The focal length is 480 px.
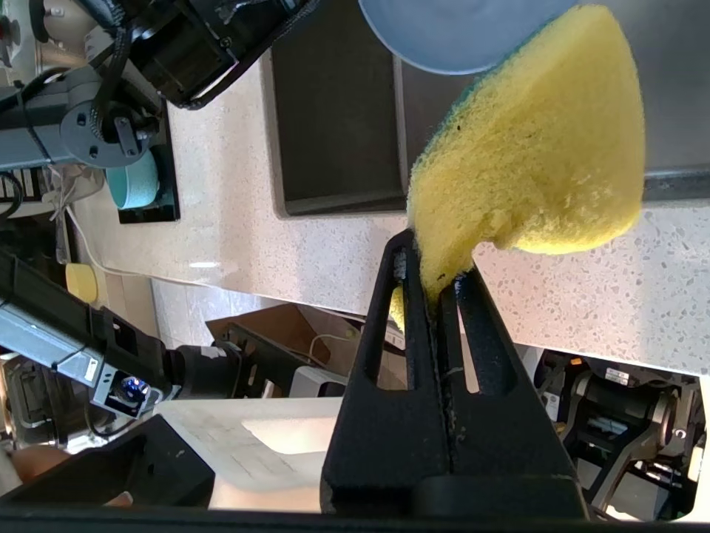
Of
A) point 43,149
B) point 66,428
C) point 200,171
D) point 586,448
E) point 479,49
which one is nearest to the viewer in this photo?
point 479,49

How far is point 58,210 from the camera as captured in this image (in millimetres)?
1206

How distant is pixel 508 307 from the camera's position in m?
0.352

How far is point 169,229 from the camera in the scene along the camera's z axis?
84.3cm

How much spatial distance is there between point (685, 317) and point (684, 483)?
899 millimetres

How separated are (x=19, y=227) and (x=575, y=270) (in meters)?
1.370

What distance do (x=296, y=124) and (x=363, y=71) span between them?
140 millimetres

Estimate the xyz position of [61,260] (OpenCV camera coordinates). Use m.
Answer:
(-0.754, -0.015, 1.262)

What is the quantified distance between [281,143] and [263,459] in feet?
1.273

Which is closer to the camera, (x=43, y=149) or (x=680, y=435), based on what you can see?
(x=43, y=149)

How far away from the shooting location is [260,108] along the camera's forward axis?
0.581 metres

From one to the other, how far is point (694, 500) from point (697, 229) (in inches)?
33.35

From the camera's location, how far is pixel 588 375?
3.228ft

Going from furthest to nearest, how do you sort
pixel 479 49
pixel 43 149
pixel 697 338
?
1. pixel 43 149
2. pixel 479 49
3. pixel 697 338

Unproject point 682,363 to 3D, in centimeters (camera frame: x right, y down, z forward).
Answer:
(19.2, 5.7, 26.9)

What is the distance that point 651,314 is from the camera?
0.279 meters

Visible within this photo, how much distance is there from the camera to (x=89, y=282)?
1.269m

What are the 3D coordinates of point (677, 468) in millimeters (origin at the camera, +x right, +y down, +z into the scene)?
(657, 413, 933)

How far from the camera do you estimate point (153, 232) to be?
2.954 ft

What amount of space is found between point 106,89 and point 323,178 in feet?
1.012

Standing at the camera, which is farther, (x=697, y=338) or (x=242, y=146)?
(x=242, y=146)

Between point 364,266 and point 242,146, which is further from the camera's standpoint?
point 242,146

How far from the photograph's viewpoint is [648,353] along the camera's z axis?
0.929 feet
